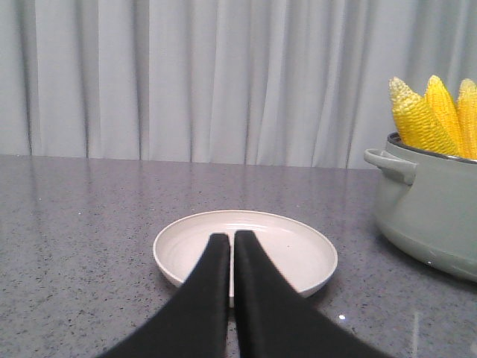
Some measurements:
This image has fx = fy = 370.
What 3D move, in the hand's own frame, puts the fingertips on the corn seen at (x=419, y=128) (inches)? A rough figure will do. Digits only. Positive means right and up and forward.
9, -2, 12

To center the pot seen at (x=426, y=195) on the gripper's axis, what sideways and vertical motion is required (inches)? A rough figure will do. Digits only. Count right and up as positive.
8, -4

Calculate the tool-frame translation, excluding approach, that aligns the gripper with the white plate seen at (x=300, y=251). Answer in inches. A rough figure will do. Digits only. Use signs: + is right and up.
3, -7

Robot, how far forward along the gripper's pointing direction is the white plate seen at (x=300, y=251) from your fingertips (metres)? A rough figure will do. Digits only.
0.26

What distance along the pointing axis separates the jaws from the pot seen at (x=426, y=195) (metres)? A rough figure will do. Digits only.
0.25

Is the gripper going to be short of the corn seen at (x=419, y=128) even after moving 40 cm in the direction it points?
No.

